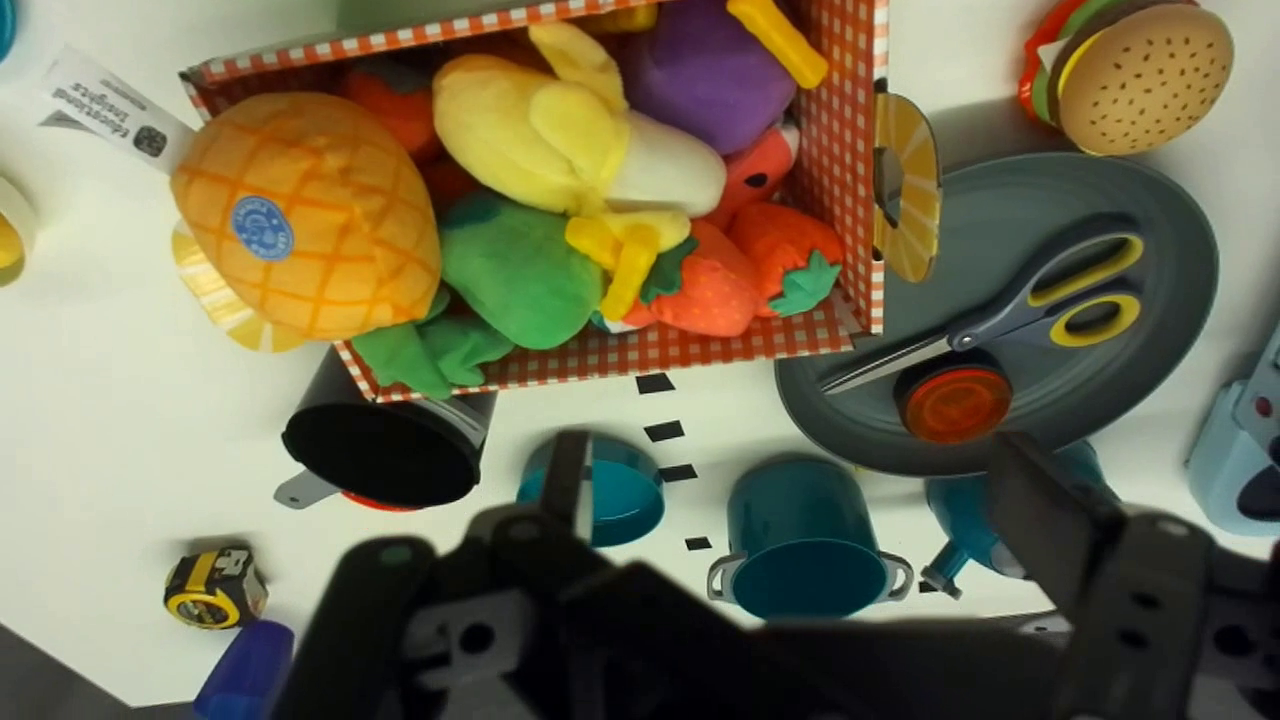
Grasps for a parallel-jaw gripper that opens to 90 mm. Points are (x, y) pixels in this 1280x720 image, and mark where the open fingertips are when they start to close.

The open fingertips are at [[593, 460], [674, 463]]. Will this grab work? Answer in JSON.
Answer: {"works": true}

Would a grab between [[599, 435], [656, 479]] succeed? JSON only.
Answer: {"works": false, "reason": "finger_hits_object"}

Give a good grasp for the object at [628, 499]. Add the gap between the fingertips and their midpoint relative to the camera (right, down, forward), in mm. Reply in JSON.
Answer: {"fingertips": [[596, 469], [672, 477]], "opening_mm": 60, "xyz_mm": [-7, 88, 570]}

